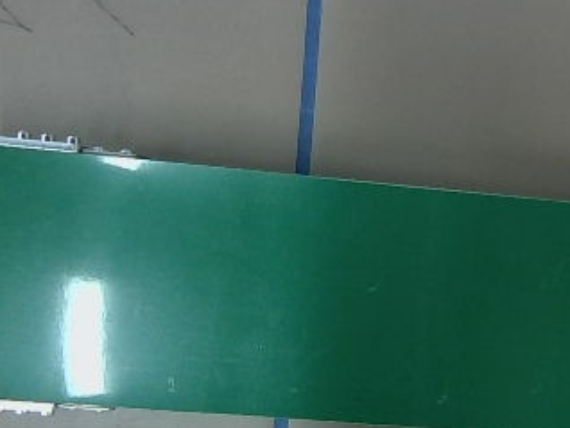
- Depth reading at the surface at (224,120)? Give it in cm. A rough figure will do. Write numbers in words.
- Fifty-eight centimetres.
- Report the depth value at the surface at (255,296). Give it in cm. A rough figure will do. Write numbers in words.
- Fifty-one centimetres.
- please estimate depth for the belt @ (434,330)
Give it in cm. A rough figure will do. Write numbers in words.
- Fifty centimetres.
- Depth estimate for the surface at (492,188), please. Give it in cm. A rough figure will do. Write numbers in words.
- Fifty-eight centimetres.
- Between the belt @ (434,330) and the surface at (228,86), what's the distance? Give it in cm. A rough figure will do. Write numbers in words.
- Twenty-two centimetres.
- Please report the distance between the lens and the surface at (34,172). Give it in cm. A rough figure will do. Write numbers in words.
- Fifty-one centimetres.
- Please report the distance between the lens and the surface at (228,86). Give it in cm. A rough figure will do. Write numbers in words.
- Fifty-eight centimetres.
